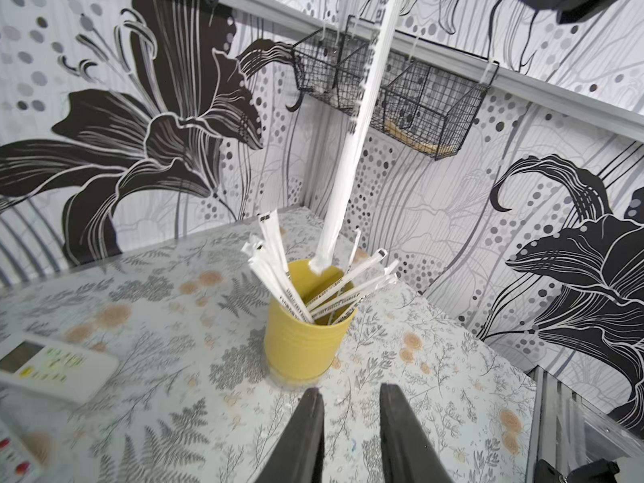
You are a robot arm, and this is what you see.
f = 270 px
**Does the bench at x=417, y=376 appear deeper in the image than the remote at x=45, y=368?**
Yes

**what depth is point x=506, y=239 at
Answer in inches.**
Approximately 21in

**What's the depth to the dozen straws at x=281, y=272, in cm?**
Approximately 32cm

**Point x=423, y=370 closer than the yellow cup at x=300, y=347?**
No

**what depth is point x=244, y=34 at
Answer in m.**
Approximately 0.51m

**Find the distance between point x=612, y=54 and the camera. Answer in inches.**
Approximately 15in

